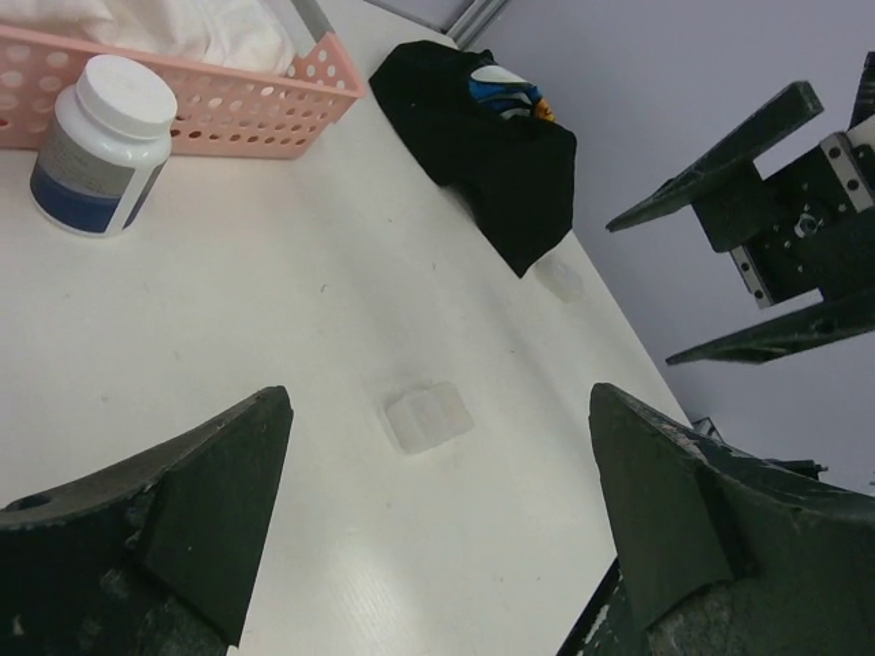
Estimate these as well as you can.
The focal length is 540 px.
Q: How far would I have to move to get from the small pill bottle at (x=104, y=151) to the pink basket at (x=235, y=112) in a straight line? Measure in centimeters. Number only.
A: 12
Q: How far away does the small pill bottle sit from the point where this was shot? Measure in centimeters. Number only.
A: 24
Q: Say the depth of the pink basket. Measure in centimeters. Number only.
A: 34
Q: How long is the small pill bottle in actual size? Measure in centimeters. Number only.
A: 9
